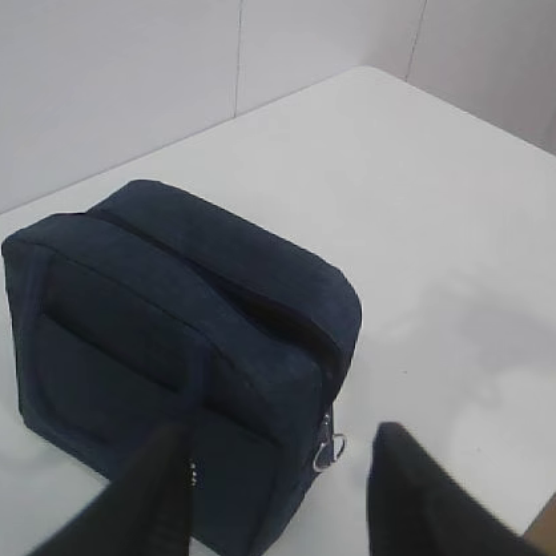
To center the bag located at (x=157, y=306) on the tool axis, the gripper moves 0.067 meters left and 0.065 meters down.
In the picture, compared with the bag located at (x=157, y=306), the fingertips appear lower.
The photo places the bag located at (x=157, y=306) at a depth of 0.370 meters.
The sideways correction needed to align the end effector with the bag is 0.067 meters left.
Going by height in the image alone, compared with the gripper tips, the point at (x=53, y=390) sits higher.
